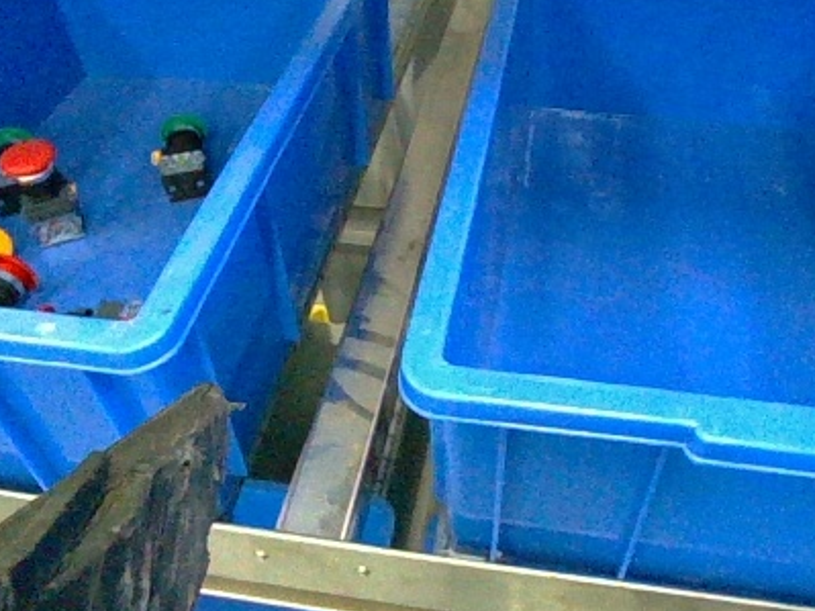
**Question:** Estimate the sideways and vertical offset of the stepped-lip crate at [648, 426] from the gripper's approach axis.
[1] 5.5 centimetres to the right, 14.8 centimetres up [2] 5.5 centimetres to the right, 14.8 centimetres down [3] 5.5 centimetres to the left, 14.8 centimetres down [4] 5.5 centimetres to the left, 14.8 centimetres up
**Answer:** [2]

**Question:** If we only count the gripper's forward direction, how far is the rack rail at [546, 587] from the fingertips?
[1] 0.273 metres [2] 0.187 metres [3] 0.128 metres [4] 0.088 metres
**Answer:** [2]

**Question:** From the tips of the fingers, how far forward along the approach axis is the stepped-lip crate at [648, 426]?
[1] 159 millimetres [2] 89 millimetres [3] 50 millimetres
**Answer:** [1]

